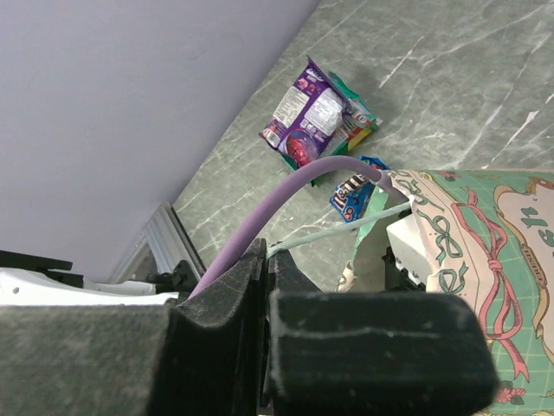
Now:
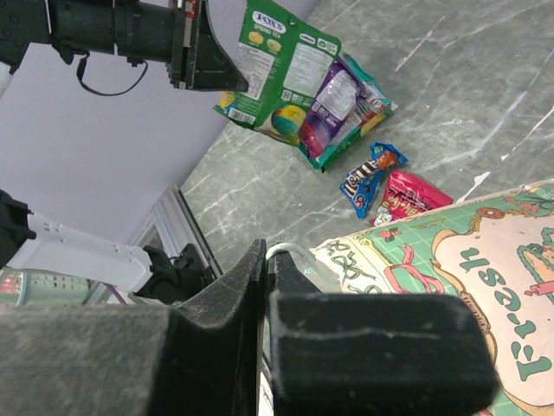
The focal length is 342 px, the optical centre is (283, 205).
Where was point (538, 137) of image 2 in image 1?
[515, 148]
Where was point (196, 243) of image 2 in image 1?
[189, 260]
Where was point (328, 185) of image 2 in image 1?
[318, 199]
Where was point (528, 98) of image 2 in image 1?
[503, 111]
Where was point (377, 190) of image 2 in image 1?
[366, 202]
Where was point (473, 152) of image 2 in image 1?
[455, 163]
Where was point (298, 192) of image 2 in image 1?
[289, 206]
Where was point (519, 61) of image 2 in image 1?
[494, 77]
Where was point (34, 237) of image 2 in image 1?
moved
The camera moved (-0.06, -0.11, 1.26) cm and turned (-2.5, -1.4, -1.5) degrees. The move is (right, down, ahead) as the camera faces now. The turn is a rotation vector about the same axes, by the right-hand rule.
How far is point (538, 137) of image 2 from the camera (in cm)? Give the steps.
Match in image 1: (515, 148)
Lens distortion: small
With the camera's turn undone = (515, 148) rotated by (2.5, 1.4, 1.5) degrees = (531, 138)
Shift in x = 531 - 538 = -7 px, too small to triangulate
Depth ≈ 40.8 cm
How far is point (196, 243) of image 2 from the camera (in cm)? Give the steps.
Match in image 1: (189, 260)
Lens distortion: small
With the camera's turn undone = (189, 260) rotated by (2.5, 1.4, 1.5) degrees = (197, 242)
Shift in x = 197 - 196 = 1 px, too small to triangulate
Depth ≈ 74.1 cm
